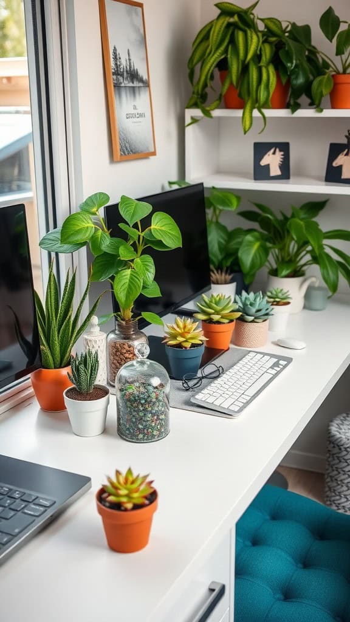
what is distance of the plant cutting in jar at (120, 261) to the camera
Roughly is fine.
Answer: 219 centimeters
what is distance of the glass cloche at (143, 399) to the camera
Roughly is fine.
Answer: 198 centimeters
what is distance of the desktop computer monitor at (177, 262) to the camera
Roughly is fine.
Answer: 255 centimeters
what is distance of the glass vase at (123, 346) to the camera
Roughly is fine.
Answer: 219 centimeters
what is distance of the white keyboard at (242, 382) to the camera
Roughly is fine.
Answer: 224 centimeters
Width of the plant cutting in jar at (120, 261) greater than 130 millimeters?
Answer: Yes
